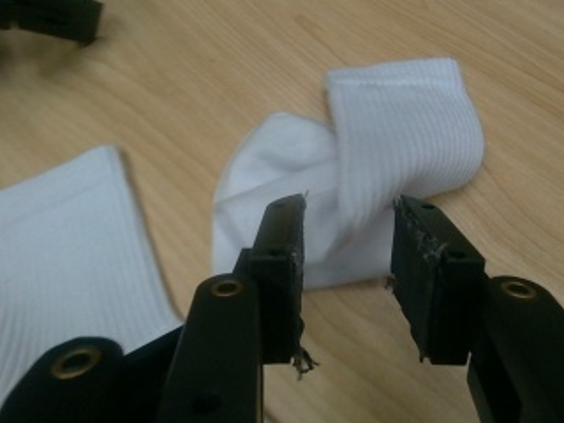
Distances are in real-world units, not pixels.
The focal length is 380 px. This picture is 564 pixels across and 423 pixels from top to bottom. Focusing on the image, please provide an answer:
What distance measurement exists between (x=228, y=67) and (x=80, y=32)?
0.09 meters

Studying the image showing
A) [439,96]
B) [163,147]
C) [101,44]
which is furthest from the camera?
[101,44]

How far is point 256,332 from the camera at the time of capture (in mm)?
62

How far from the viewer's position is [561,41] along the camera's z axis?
0.642ft

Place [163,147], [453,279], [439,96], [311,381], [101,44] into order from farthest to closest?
[101,44] > [163,147] > [439,96] > [311,381] > [453,279]

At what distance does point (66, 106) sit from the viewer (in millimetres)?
217

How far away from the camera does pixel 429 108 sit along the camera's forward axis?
0.17m

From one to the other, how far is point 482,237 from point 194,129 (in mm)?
147

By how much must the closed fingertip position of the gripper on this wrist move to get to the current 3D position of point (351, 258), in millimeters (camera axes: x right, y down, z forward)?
(10, 10, 37)

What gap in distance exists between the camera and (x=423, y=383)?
0.456ft

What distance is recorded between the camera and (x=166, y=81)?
21.6 cm

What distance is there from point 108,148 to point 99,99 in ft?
0.14

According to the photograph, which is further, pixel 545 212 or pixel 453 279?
pixel 545 212

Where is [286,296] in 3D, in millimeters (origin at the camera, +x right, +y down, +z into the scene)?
(1, 17, 78)

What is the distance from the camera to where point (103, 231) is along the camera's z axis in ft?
0.58

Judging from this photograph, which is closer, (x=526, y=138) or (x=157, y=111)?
(x=526, y=138)

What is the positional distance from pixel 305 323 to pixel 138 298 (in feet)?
0.23

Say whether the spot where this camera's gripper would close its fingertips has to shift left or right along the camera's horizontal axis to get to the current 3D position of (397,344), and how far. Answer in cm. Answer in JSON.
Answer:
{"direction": "right", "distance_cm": 2.8}

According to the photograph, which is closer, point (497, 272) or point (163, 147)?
point (497, 272)

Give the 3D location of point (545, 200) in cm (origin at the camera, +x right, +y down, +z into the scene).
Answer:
(11.8, -0.5, 16.2)

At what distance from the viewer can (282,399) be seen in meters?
0.14

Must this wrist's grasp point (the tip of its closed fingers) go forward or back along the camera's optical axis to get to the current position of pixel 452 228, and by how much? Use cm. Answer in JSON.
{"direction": "back", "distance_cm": 2.8}

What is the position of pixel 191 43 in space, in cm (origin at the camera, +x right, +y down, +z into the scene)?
(-5.2, -9.8, 22.6)

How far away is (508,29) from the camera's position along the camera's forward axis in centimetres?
20.3

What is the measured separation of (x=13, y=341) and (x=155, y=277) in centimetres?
6.0

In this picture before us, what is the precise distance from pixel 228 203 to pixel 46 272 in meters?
0.08

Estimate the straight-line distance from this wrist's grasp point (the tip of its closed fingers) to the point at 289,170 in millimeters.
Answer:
68
